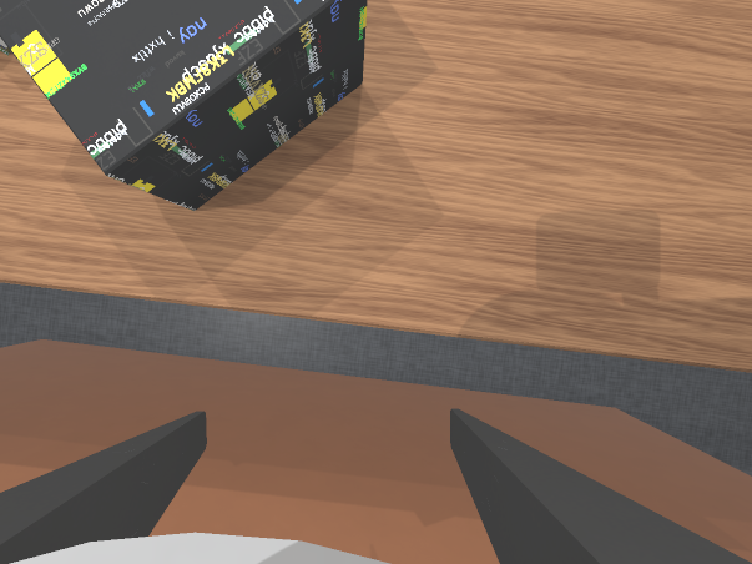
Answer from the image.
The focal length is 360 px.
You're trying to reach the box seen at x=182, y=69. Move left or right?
left

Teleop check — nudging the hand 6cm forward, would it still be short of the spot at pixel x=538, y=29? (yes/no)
Yes

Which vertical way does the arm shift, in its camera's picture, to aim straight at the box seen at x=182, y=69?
up

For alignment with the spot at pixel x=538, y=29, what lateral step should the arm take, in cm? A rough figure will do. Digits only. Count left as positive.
-10

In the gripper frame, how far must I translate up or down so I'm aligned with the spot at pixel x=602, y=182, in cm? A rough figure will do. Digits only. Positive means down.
-10

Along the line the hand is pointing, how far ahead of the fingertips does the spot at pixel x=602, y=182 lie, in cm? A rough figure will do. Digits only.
8

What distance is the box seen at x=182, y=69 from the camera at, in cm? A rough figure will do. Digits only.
12

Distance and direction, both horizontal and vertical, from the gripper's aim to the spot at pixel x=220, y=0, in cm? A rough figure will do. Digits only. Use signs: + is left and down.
[+4, -14]

